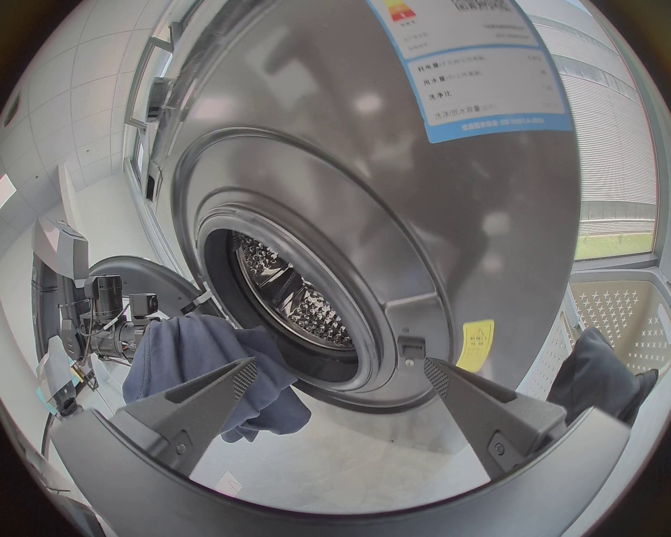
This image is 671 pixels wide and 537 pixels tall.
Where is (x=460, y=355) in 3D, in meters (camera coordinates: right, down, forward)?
(0.088, 0.061, 0.105)

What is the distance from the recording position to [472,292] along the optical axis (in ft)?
0.268

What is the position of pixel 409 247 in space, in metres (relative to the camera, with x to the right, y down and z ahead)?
(0.039, -0.011, 0.092)

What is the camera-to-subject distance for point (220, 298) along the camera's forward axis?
1.017ft

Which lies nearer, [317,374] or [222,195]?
[222,195]

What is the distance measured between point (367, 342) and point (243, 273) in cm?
30.8

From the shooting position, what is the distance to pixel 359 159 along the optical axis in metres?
0.078

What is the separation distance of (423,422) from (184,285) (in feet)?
1.583

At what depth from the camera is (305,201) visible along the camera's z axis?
4.48 inches

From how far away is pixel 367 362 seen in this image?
0.172m

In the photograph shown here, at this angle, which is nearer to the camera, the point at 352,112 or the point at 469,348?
the point at 352,112

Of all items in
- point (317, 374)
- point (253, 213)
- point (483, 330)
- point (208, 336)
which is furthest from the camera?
point (317, 374)

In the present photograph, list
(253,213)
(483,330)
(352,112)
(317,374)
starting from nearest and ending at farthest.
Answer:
(352,112)
(483,330)
(253,213)
(317,374)

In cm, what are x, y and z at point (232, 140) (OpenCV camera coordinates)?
(-7.8, -9.7, 10.9)

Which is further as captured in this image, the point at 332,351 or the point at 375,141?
the point at 332,351

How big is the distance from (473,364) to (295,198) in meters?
0.175

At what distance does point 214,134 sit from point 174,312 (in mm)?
352

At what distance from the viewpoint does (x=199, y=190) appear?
171 mm

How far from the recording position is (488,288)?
3.00 inches

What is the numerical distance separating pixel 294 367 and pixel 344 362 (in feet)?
0.328

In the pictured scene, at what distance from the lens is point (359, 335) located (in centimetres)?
15.3

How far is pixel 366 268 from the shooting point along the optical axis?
118mm

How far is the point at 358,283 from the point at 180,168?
0.774 ft
